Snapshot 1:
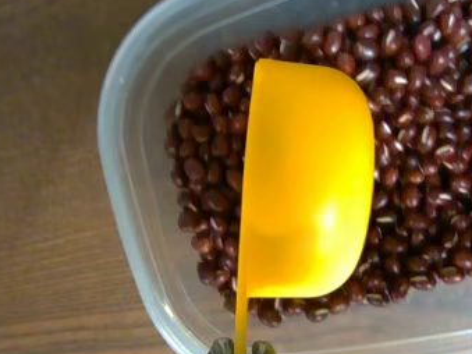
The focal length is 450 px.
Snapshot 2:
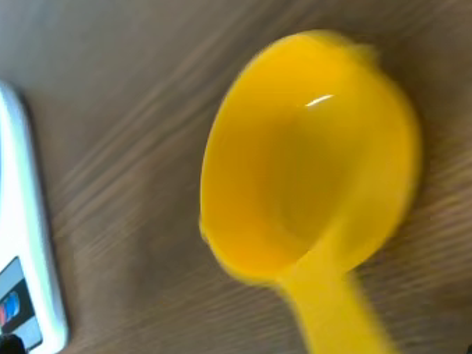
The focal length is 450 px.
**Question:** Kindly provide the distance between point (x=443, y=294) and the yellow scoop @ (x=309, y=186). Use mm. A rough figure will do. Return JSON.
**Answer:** {"estimate_mm": 51}

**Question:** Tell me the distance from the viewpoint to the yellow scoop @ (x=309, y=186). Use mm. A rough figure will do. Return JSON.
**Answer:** {"estimate_mm": 146}

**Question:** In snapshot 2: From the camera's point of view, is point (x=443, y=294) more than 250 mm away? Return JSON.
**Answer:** {"estimate": false}

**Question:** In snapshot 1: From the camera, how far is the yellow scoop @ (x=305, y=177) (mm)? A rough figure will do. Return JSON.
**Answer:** {"estimate_mm": 100}

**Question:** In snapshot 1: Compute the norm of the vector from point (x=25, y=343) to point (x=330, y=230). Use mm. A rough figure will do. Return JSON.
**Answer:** {"estimate_mm": 198}

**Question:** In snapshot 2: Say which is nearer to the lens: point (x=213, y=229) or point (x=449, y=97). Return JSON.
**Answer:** {"estimate": "point (x=449, y=97)"}

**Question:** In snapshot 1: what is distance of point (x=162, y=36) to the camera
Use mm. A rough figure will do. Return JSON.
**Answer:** {"estimate_mm": 120}

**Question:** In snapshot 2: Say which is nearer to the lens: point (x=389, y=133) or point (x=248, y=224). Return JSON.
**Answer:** {"estimate": "point (x=389, y=133)"}

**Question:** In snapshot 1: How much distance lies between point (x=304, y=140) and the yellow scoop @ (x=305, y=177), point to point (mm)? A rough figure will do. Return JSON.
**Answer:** {"estimate_mm": 9}

